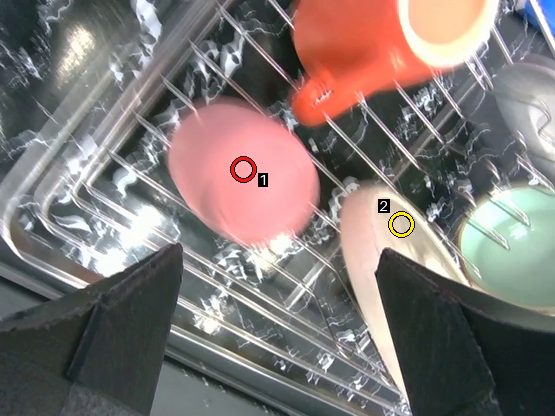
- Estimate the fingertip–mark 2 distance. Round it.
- 14 centimeters
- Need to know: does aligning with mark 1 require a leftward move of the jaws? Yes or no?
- yes
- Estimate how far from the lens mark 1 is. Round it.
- 15 centimeters
